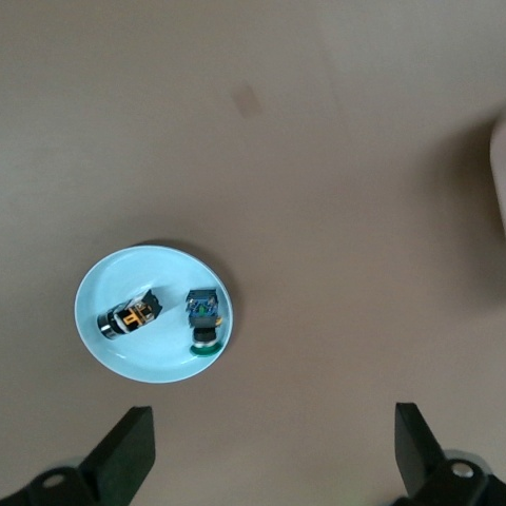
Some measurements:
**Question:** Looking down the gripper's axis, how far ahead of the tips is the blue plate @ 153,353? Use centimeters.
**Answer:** Roughly 36.0 centimeters ahead of the tips.

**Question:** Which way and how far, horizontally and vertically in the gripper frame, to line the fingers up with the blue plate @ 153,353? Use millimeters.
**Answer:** The gripper should go 185 millimeters to the left and 95 millimeters down.

